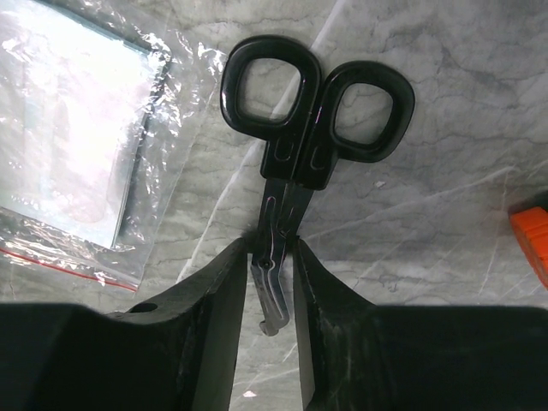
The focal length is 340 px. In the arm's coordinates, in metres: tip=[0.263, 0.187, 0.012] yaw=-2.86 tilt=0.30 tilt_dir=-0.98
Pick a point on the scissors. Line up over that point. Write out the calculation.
Scissors: at (298, 162)
Going straight down, the gripper lands at: (268, 245)
Error right in the picture ≈ 0.013 m
Error up in the picture ≈ 0.043 m
Picture right, in the arm's axes = (cos(yaw), sin(yaw)) = (cos(-2.86), sin(-2.86)) = (-0.961, -0.278)
Picture up, in the arm's axes = (-sin(yaw), cos(yaw)) = (0.278, -0.961)
Move = error right * picture right + error up * picture up = 0.013 * (-0.961, -0.278) + 0.043 * (0.278, -0.961) = (-0.001, -0.045) m
Target = tip + move = (0.263, 0.187) + (-0.001, -0.045) = (0.262, 0.142) m
Length of the move = sqrt((-0.001)^2 + (-0.045)^2) = 0.045 m
Lined up to begin with (within 0.02 m)? 0.045 >= 0.02, so no
